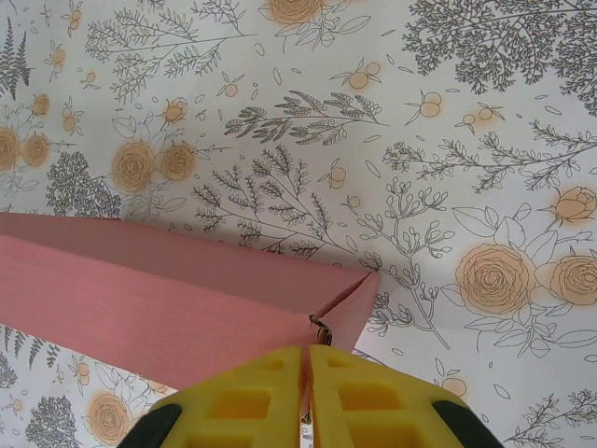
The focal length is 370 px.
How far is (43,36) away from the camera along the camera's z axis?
0.315 m

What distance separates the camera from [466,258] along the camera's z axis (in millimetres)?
205

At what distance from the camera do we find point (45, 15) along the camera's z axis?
31.5 centimetres

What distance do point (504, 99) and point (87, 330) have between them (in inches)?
9.07

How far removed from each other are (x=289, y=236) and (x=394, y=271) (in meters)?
0.069

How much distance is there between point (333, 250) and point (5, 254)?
162 mm

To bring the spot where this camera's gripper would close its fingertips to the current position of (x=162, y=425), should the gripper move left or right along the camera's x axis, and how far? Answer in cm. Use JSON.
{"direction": "left", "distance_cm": 2.3}

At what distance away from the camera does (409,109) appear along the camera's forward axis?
0.716ft

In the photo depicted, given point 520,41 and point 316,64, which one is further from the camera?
point 316,64

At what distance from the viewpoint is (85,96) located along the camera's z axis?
0.297 metres

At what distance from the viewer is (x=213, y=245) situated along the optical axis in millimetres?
226

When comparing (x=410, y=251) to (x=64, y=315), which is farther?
(x=410, y=251)

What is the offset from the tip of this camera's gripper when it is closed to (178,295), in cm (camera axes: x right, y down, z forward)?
(-4.0, -1.3, 2.1)

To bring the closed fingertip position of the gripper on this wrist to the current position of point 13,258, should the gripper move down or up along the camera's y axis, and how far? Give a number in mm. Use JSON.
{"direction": "up", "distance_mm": 22}

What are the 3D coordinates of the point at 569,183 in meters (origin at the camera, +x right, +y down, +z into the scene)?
(0.143, -0.021, 0.191)

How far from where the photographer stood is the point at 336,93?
23.2 cm

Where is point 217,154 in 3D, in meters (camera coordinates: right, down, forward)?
(-0.059, -0.049, 0.257)

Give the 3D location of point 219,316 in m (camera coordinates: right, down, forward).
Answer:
(-0.024, 0.028, 0.108)

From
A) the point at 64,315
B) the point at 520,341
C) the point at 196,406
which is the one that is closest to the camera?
the point at 196,406

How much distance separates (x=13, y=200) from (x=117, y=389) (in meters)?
0.191

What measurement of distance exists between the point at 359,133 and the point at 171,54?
0.521ft

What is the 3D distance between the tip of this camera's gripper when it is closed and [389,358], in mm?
140

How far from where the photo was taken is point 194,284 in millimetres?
114

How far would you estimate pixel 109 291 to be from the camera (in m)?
0.123

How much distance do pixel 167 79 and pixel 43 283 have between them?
19.0 centimetres

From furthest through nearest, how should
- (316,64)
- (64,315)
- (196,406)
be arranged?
(316,64) > (64,315) > (196,406)
